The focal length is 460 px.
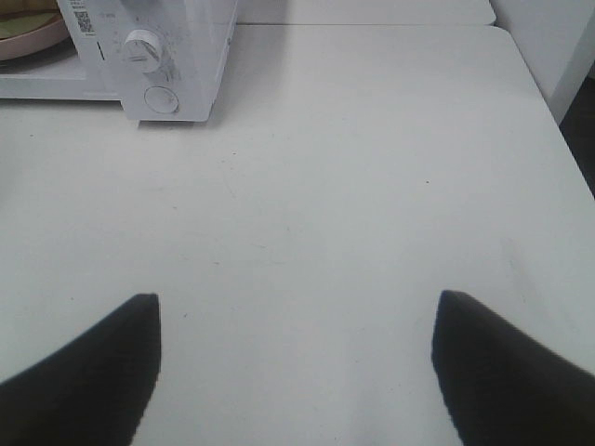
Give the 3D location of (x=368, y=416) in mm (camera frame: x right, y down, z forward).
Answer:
(51, 151, 334)

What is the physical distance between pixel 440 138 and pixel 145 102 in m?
0.33

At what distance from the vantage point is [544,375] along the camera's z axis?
0.08 metres

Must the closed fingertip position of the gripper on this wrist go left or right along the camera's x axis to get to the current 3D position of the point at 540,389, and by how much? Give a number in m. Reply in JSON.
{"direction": "right", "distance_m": 0.039}

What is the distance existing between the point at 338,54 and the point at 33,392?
2.041 feet

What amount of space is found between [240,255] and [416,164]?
216 mm

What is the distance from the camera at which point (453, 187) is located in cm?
48.0

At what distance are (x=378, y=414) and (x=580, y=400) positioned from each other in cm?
29.1

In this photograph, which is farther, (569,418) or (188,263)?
(188,263)

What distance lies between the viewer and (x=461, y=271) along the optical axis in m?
0.41

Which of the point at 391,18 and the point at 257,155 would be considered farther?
the point at 391,18

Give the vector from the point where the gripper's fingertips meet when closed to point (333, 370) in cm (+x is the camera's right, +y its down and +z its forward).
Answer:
(2.7, 9.5, 23.6)

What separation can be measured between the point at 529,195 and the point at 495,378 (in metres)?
0.43

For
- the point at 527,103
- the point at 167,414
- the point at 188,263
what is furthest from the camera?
the point at 527,103

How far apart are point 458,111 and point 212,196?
1.025 feet

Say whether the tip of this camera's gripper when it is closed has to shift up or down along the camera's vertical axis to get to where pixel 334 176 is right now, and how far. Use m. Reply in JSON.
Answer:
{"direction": "up", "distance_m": 0.062}

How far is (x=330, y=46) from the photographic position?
652 millimetres

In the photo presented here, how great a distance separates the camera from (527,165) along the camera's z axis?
500 mm

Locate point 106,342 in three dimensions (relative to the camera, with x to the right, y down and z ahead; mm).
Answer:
(-37, 26, 90)

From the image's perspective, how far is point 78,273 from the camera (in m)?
0.42

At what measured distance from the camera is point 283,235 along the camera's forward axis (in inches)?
17.30

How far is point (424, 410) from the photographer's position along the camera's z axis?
33.7 cm

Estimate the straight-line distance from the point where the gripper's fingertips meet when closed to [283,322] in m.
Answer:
0.27

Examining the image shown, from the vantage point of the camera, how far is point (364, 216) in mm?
455

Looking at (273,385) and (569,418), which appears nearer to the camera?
(569,418)

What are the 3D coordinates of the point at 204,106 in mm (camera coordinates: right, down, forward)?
(-101, -108, 506)

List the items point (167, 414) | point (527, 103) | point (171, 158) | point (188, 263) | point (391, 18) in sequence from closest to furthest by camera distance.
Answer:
point (167, 414) → point (188, 263) → point (171, 158) → point (527, 103) → point (391, 18)
